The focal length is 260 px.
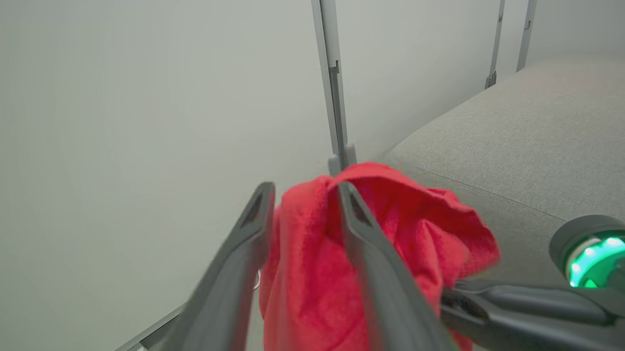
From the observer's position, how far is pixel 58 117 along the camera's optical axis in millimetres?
392

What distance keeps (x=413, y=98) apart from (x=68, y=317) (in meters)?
1.14

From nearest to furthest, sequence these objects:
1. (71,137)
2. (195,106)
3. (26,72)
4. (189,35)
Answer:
(26,72), (71,137), (189,35), (195,106)

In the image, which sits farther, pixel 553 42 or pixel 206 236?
pixel 553 42

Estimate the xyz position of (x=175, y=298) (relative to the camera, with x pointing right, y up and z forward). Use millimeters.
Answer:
(-327, -294, 618)

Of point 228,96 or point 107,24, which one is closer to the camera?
point 107,24

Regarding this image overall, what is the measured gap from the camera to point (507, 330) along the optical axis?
0.07 meters

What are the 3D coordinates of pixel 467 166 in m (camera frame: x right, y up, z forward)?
(0.272, 0.015, 0.452)

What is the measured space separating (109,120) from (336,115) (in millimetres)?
541

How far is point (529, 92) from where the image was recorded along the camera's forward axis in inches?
24.58

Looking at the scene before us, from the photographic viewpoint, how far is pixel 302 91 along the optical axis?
26.04 inches

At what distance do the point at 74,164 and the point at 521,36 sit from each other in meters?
1.75

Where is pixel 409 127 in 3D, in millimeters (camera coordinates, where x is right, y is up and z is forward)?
(385, 191, 1028)

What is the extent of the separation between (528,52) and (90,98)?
168.4cm

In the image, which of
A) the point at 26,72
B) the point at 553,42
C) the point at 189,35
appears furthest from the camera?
the point at 553,42

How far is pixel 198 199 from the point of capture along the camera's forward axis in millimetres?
578

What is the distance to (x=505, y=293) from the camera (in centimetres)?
8.4

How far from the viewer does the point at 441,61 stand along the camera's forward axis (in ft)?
3.33

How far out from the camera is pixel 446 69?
1058 mm

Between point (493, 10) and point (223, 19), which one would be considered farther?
point (493, 10)

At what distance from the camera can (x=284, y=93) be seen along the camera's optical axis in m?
0.63

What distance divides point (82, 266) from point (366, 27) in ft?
2.85

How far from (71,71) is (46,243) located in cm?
29.6
